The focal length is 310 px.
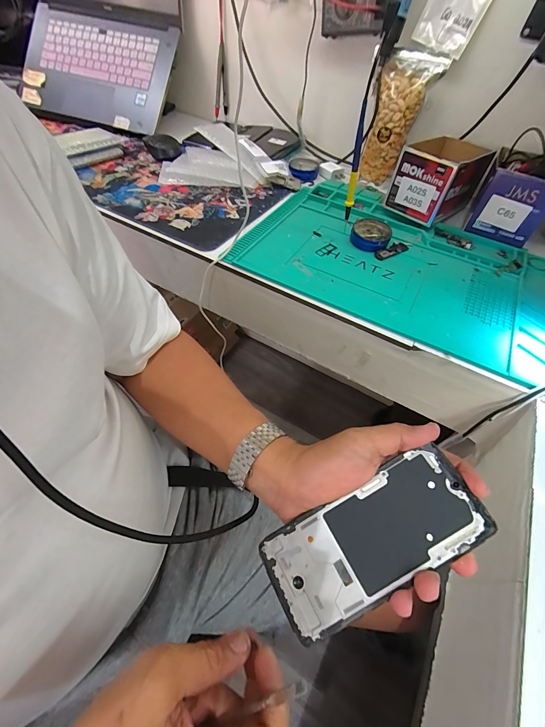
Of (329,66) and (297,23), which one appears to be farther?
(329,66)

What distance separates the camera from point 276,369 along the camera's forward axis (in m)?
1.288

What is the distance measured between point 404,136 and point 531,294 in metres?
0.353

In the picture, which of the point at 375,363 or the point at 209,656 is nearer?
the point at 209,656

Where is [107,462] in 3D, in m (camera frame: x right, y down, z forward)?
(-0.142, 0.085, 0.269)

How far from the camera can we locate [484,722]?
221 mm

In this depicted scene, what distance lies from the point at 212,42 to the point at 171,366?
2.566ft

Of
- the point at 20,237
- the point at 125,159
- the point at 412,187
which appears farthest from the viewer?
the point at 125,159

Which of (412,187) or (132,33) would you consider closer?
(412,187)

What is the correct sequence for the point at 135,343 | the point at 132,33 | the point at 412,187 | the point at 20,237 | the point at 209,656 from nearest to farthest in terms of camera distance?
the point at 20,237 → the point at 209,656 → the point at 135,343 → the point at 412,187 → the point at 132,33

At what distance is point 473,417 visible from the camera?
0.406 m

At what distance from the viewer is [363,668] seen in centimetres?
75.2

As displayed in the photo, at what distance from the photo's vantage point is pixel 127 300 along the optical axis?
279mm

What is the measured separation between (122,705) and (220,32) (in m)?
1.005

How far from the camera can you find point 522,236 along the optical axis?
0.498 m

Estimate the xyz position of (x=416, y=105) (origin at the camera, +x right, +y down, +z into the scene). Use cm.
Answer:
(24.2, -43.5, 52.6)

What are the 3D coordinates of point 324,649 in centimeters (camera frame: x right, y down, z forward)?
(12.9, 71.4, 77.9)

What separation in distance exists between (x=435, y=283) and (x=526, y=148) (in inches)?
13.27

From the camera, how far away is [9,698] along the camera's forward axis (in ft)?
0.686

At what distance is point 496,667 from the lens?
232 millimetres

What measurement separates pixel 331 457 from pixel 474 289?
382 millimetres

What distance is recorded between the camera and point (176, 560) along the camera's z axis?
1.111 ft

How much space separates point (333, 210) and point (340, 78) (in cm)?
30.8
